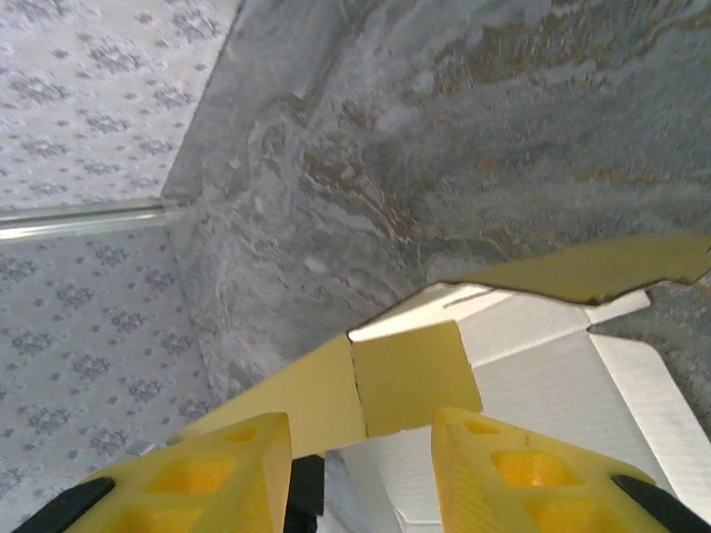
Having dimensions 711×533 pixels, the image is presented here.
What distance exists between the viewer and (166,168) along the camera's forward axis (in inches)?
26.40

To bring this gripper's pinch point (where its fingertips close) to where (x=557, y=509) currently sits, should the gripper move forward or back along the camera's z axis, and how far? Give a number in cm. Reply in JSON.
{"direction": "back", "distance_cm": 3.5}

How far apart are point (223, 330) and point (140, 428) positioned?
23.2 cm

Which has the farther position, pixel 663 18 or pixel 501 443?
pixel 663 18

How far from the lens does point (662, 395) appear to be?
0.593 feet

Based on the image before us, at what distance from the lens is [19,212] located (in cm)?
64.8

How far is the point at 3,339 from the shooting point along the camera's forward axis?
622 millimetres

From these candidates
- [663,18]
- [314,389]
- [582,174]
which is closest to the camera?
[314,389]

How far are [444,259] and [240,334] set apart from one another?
37.9 centimetres

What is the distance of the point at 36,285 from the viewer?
661mm

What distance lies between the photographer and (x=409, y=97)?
263 millimetres

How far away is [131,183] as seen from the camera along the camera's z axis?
0.683 meters

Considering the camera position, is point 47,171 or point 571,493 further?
point 47,171

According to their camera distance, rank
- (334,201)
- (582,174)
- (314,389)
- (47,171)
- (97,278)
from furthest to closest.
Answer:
(97,278), (47,171), (334,201), (582,174), (314,389)

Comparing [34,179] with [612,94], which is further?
[34,179]

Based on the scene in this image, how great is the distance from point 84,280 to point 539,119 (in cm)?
73.0

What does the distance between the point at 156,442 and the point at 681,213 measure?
29.47 inches

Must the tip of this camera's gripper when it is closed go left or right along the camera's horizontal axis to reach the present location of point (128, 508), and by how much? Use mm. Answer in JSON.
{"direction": "left", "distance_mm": 32}

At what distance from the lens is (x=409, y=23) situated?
25.2cm

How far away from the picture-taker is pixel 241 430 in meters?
0.082

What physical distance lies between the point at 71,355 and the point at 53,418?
0.091 metres

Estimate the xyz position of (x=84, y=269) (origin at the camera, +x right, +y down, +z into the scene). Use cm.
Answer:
(-44.4, 0.4, 70.3)

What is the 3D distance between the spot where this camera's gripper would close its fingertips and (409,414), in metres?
0.028

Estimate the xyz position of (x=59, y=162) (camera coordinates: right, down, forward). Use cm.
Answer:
(-39.1, -13.7, 56.5)

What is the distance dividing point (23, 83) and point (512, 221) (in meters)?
0.479

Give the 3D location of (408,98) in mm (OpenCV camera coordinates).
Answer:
(31, -103, 264)

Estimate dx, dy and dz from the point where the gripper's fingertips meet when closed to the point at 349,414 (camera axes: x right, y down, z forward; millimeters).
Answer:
(-3, 6, 27)
